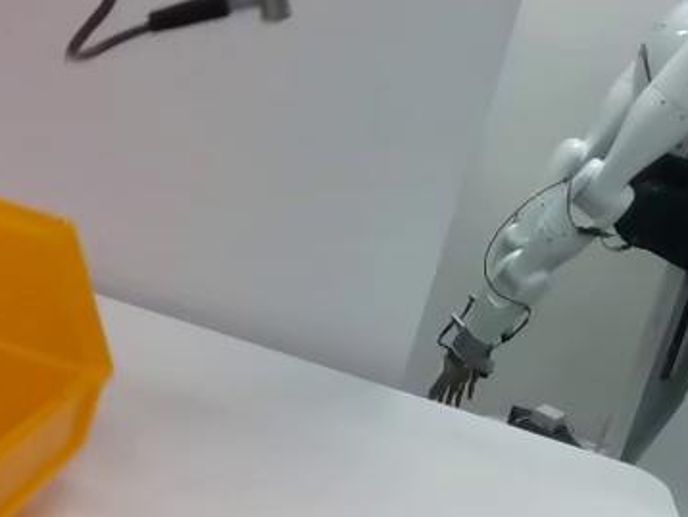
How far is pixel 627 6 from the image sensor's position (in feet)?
8.777

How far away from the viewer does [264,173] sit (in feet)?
2.733

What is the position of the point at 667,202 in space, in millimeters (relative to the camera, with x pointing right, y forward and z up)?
(547, 1950, 94)

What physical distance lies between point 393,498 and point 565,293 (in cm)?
219.8

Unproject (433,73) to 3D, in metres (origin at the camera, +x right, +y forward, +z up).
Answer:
(0.062, 0.804, 0.128)

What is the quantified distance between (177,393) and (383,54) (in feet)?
0.892

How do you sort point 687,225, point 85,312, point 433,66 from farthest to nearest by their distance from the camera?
point 687,225, point 433,66, point 85,312

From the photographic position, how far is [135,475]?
589 millimetres

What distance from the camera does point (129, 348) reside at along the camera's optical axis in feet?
2.490

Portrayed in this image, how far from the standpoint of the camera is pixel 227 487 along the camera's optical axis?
23.72 inches

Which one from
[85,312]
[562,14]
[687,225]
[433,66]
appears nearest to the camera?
[85,312]

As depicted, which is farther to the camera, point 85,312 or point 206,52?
point 206,52

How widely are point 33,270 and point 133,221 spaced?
32.2 cm

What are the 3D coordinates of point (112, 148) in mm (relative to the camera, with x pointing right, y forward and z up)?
(-163, 841, 77)

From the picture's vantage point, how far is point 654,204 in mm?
1952

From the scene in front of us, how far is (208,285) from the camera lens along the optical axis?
2.806ft

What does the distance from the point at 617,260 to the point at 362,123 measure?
204.0 cm

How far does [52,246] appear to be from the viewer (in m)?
0.528

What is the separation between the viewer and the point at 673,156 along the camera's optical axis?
77.16 inches

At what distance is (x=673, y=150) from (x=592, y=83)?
2.559 feet

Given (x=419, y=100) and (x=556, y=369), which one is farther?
(x=556, y=369)

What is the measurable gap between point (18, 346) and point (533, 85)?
7.630 feet
